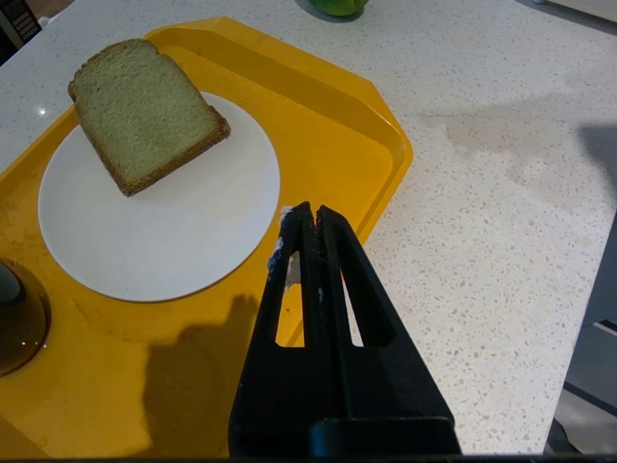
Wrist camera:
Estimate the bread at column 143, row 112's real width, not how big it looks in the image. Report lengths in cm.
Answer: I'd say 10.1cm.
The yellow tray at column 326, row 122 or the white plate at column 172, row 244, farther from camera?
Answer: That would be the yellow tray.
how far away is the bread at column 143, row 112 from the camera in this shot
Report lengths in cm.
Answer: About 35.9cm.
